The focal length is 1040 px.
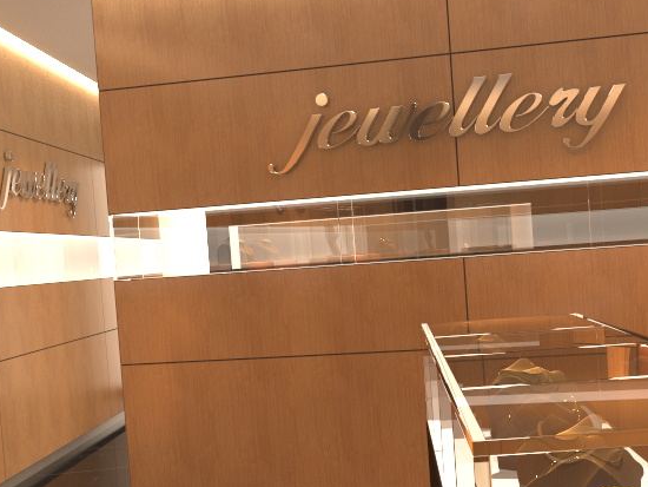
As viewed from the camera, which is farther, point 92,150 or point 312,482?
point 92,150

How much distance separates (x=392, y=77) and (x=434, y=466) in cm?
319

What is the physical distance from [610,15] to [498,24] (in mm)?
610

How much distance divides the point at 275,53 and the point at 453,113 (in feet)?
3.63

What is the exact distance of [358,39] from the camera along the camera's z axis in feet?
19.9

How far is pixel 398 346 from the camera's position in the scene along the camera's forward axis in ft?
19.7

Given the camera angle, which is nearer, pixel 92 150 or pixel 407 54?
pixel 407 54

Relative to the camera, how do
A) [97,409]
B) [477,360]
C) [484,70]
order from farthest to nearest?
[97,409]
[484,70]
[477,360]

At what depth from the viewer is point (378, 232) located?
19.8 ft

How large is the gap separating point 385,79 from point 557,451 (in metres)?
4.69

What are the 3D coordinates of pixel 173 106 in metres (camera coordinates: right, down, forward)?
(-0.89, -0.81, 6.34)

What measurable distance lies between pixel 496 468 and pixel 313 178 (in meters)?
4.69

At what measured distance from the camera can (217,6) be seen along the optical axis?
20.6 feet

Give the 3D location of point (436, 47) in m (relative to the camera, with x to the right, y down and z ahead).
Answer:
(0.64, -1.10, 5.95)

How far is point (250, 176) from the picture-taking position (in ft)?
20.4

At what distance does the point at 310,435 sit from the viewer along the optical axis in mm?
6141

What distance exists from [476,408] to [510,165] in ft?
13.7

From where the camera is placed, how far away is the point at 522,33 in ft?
19.1

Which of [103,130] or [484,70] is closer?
[484,70]

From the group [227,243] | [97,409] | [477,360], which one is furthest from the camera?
[97,409]

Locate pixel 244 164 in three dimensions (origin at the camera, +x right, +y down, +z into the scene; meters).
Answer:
(-0.47, -0.46, 6.23)

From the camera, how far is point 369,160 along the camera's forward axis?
605 centimetres

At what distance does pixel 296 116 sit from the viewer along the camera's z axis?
6.15 meters
